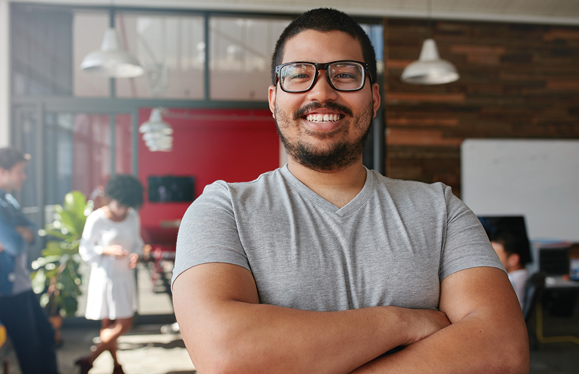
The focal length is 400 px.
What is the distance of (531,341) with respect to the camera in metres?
3.78

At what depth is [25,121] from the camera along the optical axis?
14.5 feet

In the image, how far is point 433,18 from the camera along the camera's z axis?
464cm

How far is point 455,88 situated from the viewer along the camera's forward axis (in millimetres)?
4660

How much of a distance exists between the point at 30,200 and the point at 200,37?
265cm

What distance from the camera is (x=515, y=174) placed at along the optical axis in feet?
15.3

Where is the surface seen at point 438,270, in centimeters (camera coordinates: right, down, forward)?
(38, 21, 101)

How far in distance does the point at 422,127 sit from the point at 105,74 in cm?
337

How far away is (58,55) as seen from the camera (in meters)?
4.46

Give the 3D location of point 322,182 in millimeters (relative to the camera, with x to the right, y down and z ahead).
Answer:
(93, -12, 1114)

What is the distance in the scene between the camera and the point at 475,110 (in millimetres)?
4691

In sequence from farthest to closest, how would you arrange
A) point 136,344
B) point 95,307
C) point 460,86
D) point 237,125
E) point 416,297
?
point 237,125, point 460,86, point 136,344, point 95,307, point 416,297

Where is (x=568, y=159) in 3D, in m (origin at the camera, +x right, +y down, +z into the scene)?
(3.33, -0.33, 4.75)

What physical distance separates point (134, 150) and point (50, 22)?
5.49ft

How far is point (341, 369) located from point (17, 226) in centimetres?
282

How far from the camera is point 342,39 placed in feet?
3.56

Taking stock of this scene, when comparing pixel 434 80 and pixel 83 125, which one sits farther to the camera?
pixel 83 125

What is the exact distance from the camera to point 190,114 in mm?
5273

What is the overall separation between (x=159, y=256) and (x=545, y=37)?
17.2 ft

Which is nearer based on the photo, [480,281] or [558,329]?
[480,281]

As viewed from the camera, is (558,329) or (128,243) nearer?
(128,243)

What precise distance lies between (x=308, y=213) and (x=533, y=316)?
426 centimetres

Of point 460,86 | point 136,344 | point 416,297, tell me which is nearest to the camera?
point 416,297
